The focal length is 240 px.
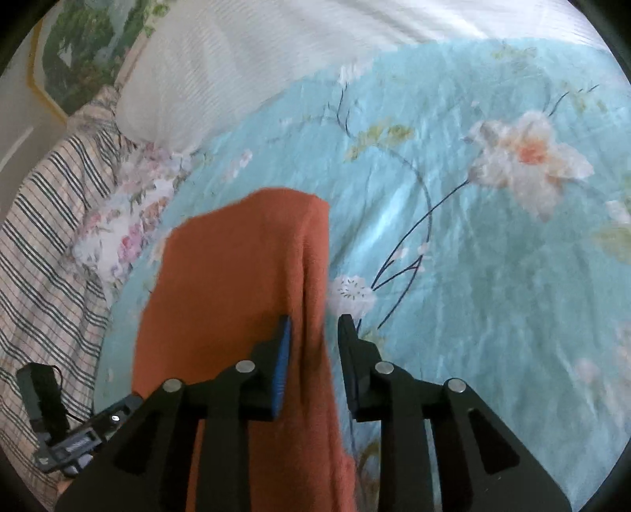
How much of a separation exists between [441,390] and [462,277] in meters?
0.072

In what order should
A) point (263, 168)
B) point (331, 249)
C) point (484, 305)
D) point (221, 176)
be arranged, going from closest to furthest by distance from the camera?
1. point (484, 305)
2. point (331, 249)
3. point (263, 168)
4. point (221, 176)

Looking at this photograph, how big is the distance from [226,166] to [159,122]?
0.318 m

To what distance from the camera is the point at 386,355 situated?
0.121m

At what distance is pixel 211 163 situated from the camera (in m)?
0.408

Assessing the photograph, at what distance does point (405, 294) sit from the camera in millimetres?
134

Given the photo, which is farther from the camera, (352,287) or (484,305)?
(352,287)

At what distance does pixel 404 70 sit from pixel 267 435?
42.0cm

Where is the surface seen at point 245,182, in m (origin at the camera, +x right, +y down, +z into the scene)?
(-0.092, -0.104, 0.300)

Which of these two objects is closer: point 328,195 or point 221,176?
point 328,195

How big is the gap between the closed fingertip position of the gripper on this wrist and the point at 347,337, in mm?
30

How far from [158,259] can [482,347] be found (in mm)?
474

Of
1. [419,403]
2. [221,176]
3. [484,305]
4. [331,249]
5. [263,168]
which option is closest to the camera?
[419,403]

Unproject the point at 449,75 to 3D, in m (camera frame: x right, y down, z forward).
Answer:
(0.167, -0.232, 0.198)

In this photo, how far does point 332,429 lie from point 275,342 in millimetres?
55

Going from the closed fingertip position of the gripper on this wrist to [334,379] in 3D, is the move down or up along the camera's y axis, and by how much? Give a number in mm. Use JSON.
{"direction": "down", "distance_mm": 31}

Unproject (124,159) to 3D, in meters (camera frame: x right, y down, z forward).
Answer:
(-0.578, -0.308, 0.517)

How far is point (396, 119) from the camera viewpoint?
0.211m

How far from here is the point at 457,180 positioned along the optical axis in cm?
15.0

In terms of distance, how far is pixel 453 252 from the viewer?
0.129 m

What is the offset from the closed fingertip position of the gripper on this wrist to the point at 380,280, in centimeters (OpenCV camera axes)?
(4.0, -2.4, 1.8)

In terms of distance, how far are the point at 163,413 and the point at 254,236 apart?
5.59 inches

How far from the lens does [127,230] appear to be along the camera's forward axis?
45.8 centimetres

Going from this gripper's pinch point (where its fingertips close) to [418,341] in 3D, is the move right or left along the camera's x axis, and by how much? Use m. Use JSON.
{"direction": "right", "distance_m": 0.054}

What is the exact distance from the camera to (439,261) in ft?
0.432

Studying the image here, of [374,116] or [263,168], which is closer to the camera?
[374,116]

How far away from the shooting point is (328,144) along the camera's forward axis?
0.815ft
